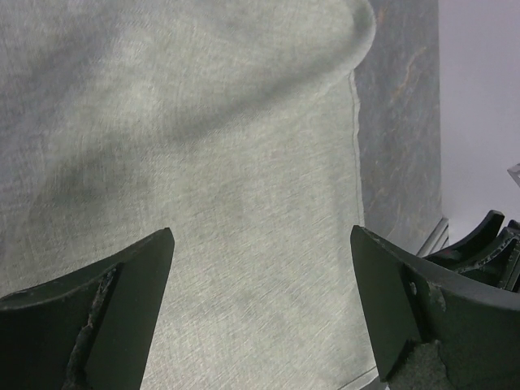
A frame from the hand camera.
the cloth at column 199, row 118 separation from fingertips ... 0.089 metres.
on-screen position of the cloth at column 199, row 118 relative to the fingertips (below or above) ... Above.
